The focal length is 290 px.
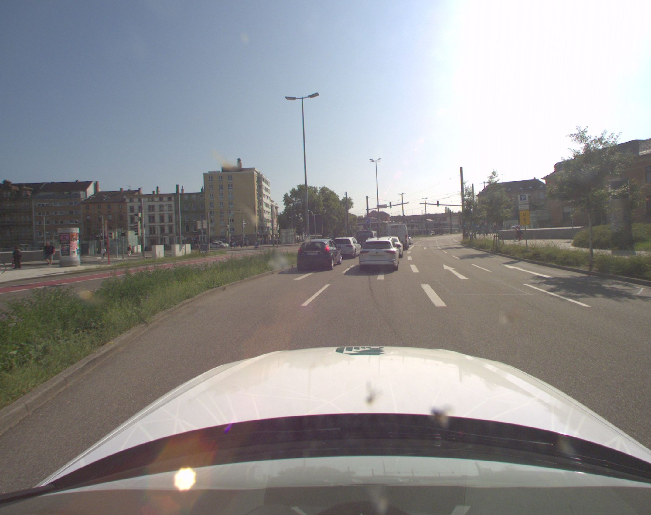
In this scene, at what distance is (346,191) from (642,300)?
33.5 metres

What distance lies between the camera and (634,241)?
15559mm

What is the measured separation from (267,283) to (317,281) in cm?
170

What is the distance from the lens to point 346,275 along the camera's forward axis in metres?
11.7

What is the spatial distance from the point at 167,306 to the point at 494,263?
14111mm

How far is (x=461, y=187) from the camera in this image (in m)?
40.3

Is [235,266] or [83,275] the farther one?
[83,275]

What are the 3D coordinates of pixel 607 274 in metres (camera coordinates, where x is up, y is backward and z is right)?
(-0.56, -8.83, 9.27)

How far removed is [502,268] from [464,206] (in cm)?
2387

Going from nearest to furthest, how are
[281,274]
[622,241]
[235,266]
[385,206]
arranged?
[235,266]
[281,274]
[622,241]
[385,206]

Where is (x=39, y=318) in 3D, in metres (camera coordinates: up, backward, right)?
(-0.94, -5.41, -4.61)

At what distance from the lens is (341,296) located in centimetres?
772

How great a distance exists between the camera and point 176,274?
30.9ft

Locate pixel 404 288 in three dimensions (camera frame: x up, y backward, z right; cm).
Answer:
(-87, -836, 230)

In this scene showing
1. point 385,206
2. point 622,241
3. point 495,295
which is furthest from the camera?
point 385,206

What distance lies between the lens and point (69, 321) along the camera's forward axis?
5.48 meters

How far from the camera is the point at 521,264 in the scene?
13171mm

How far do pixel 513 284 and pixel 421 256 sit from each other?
37.9 ft

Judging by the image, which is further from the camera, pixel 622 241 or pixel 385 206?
pixel 385 206

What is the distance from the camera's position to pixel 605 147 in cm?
968

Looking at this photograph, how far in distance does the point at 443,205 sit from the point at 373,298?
38194 mm

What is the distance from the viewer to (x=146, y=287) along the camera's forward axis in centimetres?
709

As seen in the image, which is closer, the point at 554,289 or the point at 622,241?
the point at 554,289
